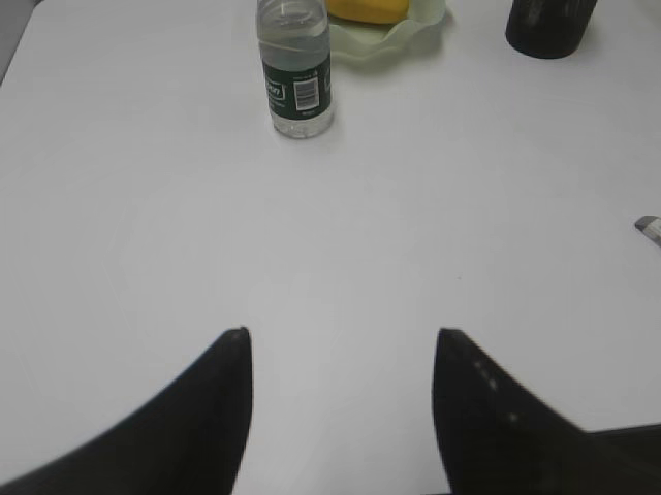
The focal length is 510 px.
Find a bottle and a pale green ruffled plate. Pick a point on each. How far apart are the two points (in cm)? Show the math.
Bottle: at (292, 26), depth ≈ 39.6 cm
Pale green ruffled plate: at (358, 40), depth ≈ 51.2 cm
Difference across the image ≈ 6.6 cm
Depth difference = 51.2 − 39.6 = 11.6 cm
Total distance = √(difference across the image² + depth difference²) = √(6.6² + 11.6²) = 13.3 cm
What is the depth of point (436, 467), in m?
0.312
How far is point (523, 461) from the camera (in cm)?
6.9
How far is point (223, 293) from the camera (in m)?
0.385
